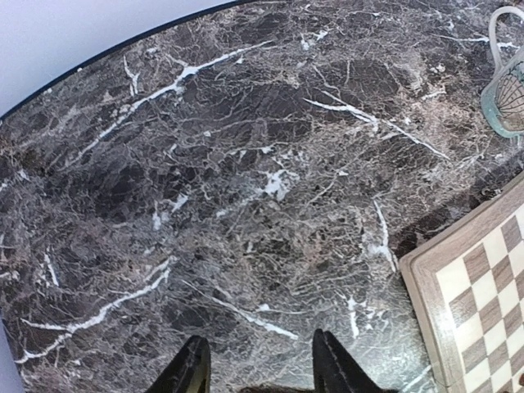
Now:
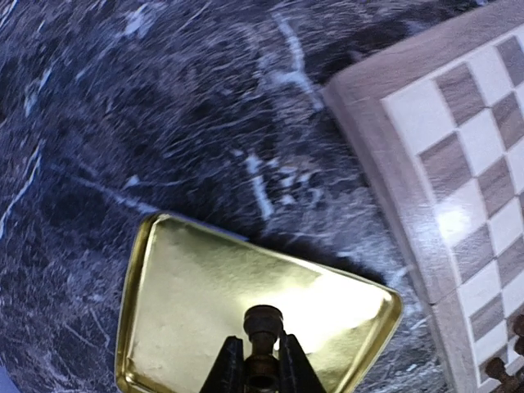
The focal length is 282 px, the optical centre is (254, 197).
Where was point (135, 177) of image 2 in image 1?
[267, 305]
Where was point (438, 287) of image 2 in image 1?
[452, 376]
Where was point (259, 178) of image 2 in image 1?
[354, 313]
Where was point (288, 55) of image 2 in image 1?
[380, 234]
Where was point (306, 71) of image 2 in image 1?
[389, 246]
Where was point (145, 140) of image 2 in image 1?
[278, 280]
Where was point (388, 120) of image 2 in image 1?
[436, 285]
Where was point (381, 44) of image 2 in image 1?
[433, 227]
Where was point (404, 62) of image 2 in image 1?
[449, 249]
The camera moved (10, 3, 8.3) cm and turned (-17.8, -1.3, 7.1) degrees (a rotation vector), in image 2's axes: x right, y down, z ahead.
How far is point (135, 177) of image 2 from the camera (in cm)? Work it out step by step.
In image 1: (267, 305)
Lens distortion: too large to triangulate
Depth ≈ 17.1 cm
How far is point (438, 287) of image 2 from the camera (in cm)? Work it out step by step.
In image 1: (452, 376)
Lens distortion: too large to triangulate
Depth ≈ 13.6 cm
